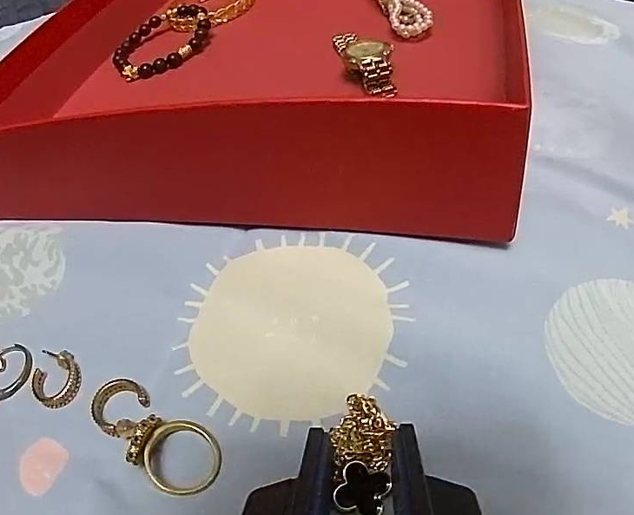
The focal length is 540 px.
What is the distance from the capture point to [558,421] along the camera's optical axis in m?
0.120

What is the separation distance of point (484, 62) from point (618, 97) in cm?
6.3

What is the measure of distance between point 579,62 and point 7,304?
27.0 centimetres

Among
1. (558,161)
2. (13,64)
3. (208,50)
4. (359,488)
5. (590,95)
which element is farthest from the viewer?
(208,50)

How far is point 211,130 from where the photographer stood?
14.9 centimetres

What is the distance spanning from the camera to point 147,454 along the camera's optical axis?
0.431ft

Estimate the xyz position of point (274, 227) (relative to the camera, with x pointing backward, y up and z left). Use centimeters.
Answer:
(-17.8, 1.0, 1.4)

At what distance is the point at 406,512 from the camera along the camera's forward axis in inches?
3.28

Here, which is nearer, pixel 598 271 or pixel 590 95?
pixel 598 271

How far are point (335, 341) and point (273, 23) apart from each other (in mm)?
215

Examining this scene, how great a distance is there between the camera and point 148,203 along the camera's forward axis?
18.2 centimetres

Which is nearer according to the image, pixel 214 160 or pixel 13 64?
pixel 214 160

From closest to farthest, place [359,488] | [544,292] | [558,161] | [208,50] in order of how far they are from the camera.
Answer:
[359,488] < [544,292] < [558,161] < [208,50]

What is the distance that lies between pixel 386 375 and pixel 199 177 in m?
0.084

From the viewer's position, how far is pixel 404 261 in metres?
0.160

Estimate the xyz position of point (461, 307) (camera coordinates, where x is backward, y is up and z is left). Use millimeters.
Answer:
(-147, -14, -41)

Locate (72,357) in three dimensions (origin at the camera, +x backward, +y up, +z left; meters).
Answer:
(-0.158, -0.031, 0.079)

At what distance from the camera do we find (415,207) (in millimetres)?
154

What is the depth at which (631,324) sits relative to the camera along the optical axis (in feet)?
0.438

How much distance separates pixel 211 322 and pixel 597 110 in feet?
0.565

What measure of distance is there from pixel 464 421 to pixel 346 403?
3.1 cm

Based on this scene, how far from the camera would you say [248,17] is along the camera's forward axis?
11.79 inches
